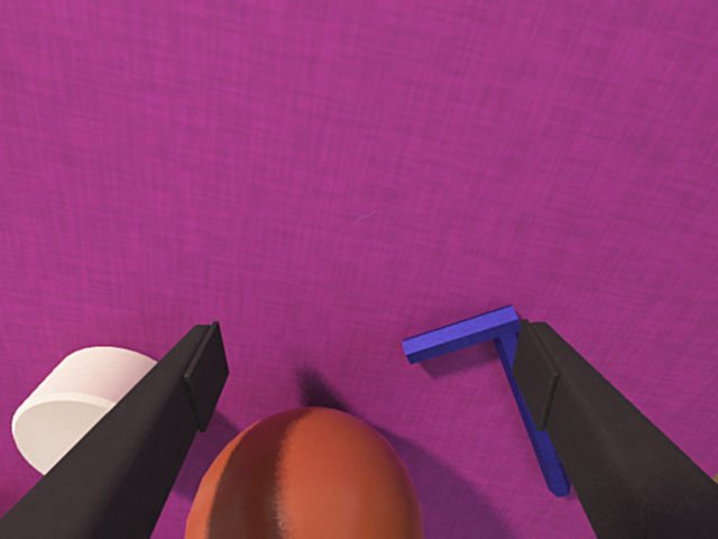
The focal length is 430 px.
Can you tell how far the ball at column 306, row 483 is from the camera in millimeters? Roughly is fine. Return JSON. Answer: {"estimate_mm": 101}
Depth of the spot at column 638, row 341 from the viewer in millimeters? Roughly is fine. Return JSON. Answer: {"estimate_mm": 129}
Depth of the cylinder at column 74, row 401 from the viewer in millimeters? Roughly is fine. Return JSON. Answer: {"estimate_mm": 117}
